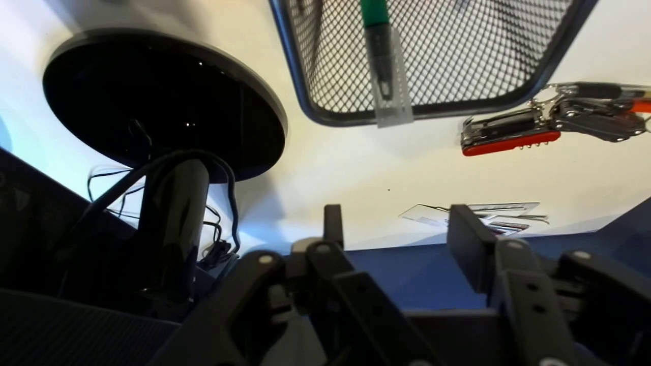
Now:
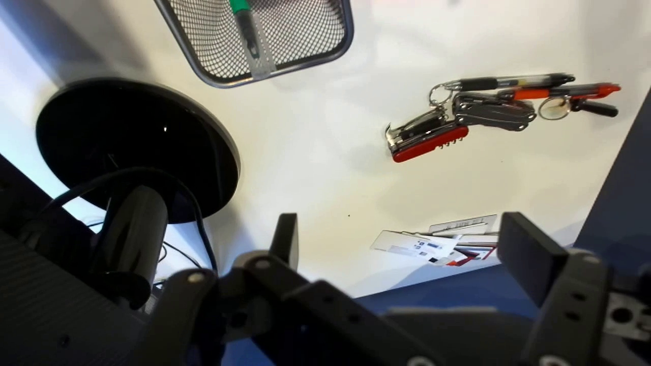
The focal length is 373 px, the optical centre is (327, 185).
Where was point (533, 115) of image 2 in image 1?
[641, 130]
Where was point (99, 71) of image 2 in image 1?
[129, 21]
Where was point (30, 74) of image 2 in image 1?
[35, 13]
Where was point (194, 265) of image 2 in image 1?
[213, 214]
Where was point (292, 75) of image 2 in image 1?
hidden
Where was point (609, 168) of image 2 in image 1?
out of view
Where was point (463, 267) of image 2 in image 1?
hidden
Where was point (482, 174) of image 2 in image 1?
[546, 170]
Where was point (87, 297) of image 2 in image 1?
[130, 328]
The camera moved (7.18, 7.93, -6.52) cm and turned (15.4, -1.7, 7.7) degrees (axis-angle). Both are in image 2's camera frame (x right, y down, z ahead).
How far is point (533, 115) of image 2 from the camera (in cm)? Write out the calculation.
In image 1: (641, 130)
Lens distortion: small
Without the rotation = (641, 130) rotated by (-15.4, 1.7, -7.7) degrees = (651, 188)
Disparity in x = 651 - 533 = 118 px
Pixels from centre = 651 - 327 = 324 px
Depth = (focal length × move right - pixels from centre × move ahead) / disparity = (373 × 7.18 - 324 × (-6.52)) / 118 = (2678.14 - (-2112.48)) / 118 = 4790.62 / 118 = 40.6 cm
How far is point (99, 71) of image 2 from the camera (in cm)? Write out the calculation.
In image 1: (129, 21)
Lens distortion: small
Without the rotation = (129, 21) rotated by (-15.4, 1.7, -7.7) degrees = (143, 156)
Disparity in y = 156 - 71 = 85 px
Pixels from centre = 156 - 185 = -29 px
Depth = (focal length × move down - pixels from centre × move ahead) / disparity = (373 × 7.93 - (-29) × (-6.52)) / 85 = (2957.89 - 189.08) / 85 = 2768.81 / 85 = 32.6 cm
